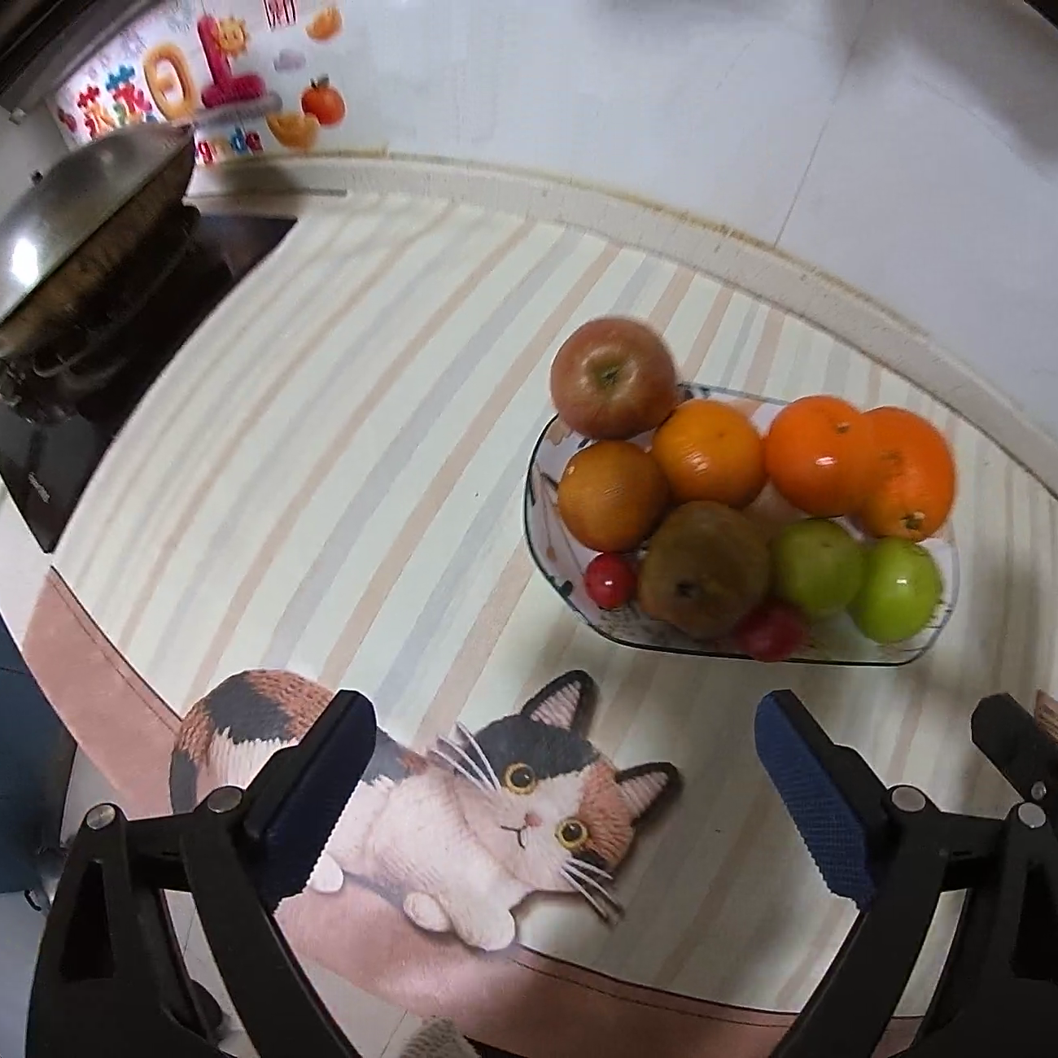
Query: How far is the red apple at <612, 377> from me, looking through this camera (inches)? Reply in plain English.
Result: From where the picture was taken, the red apple at <612, 377> is about 8.3 in away.
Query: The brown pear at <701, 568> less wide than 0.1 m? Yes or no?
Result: Yes.
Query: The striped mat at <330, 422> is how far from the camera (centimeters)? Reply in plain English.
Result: The camera sees the striped mat at <330, 422> at a depth of 29.8 cm.
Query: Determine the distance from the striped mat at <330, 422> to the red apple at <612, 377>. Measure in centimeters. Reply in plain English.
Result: The striped mat at <330, 422> and the red apple at <612, 377> are 19.6 cm apart.
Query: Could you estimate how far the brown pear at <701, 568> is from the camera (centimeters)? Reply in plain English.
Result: The estimated depth of the brown pear at <701, 568> from the camera is 20.0 cm.
